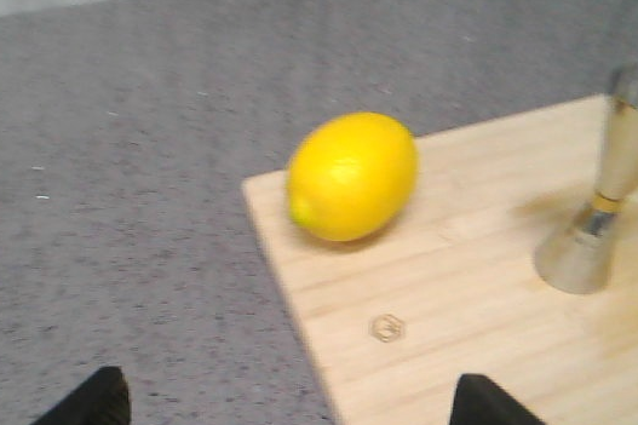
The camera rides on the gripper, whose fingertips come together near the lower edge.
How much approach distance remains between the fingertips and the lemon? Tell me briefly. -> 19.5 cm along the approach axis.
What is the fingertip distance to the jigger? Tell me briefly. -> That's about 22.4 cm.
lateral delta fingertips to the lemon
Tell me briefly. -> Approximately 3.3 cm to the right.
